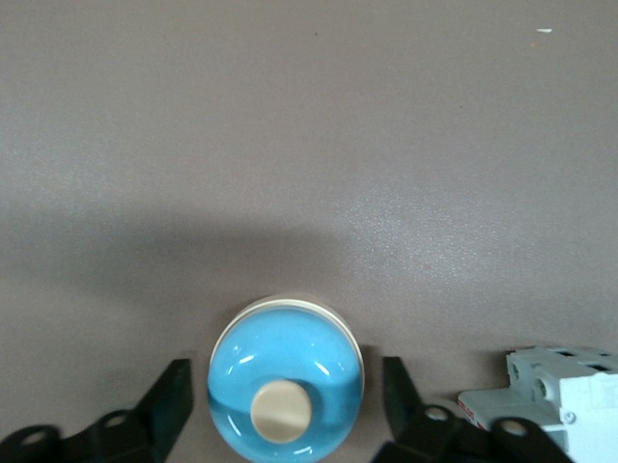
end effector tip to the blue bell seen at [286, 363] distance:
4 cm
